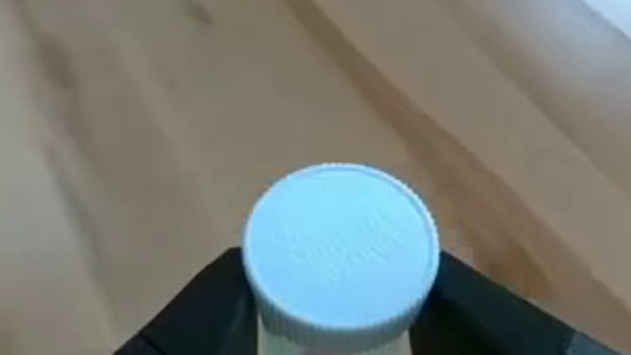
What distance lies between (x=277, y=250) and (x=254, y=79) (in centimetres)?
20.2

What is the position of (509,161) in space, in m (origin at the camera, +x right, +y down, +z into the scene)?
(0.071, -0.006, 0.255)

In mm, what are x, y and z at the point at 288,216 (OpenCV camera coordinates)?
(-4, 5, 91)

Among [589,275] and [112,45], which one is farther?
[112,45]

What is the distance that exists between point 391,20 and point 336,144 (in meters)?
0.07

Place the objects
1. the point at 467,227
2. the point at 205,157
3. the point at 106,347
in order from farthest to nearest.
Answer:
the point at 205,157 > the point at 467,227 > the point at 106,347

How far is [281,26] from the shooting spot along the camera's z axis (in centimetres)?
29.9

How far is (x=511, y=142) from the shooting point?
260 millimetres

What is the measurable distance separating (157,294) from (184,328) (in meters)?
0.16

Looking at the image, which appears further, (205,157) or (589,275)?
(205,157)

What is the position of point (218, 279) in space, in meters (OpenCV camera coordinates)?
(-0.013, 0.014, 0.091)

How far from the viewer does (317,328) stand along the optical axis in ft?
0.27

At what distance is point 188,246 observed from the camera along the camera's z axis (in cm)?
24.0

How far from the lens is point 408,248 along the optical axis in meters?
0.09

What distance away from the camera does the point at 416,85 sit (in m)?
0.28

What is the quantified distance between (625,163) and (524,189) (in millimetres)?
39

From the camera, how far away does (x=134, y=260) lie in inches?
9.34

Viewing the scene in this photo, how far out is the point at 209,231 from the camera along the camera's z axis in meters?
0.24

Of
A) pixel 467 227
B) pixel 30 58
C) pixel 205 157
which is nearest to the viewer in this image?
pixel 467 227

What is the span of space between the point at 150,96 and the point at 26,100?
53 mm

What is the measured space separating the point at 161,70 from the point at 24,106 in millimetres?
59

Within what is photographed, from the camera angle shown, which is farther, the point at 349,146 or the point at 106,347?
the point at 349,146

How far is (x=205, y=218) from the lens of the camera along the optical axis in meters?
0.25
